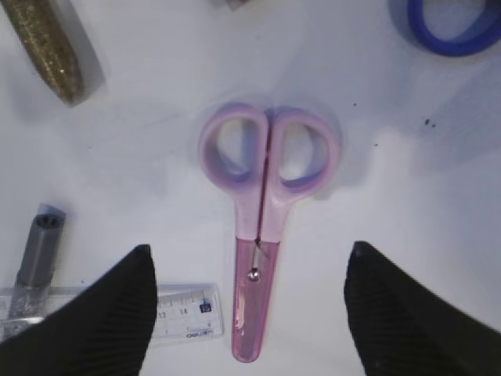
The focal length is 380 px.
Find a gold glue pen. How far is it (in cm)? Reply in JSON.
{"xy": [47, 47], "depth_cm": 12.9}
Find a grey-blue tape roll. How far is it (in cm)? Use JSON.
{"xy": [454, 27], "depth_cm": 12.6}
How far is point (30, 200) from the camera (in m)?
0.166
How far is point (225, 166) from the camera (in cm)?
15.2
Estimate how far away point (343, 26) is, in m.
0.129
